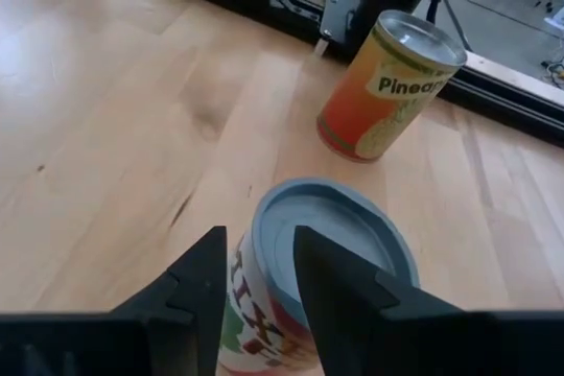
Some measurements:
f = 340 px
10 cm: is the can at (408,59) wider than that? No
